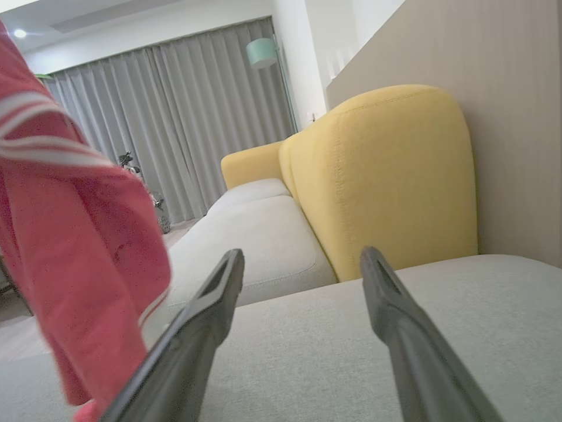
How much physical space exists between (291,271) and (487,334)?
0.437 m

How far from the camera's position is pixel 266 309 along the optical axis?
45.0 centimetres

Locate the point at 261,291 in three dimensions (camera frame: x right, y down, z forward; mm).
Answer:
(-44, 182, 647)

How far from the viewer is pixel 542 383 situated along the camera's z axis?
20.9 cm

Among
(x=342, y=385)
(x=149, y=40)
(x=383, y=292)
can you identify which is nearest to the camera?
(x=383, y=292)

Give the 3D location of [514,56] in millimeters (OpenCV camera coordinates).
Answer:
(376, -250, 450)

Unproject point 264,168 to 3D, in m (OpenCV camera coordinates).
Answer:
(-0.161, -0.415, 2.921)

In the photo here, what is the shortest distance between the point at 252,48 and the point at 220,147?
1.184 meters

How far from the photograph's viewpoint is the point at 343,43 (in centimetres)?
176.3

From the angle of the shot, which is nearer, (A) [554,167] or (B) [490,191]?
(A) [554,167]

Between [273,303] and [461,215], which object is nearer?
[273,303]

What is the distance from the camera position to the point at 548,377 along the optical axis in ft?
0.697

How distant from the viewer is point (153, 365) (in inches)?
2.52

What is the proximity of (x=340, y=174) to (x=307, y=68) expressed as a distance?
181.4cm

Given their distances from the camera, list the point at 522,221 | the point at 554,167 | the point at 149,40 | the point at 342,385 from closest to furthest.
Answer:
the point at 342,385 → the point at 554,167 → the point at 522,221 → the point at 149,40

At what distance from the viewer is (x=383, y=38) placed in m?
0.895

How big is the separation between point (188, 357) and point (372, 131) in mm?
547

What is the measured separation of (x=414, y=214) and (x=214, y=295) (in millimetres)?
562

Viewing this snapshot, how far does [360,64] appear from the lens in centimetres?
113.3

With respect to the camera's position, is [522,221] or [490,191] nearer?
[522,221]

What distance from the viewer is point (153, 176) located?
12.339 feet

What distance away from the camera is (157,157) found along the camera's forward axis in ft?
12.264

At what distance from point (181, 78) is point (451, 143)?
12.176 feet
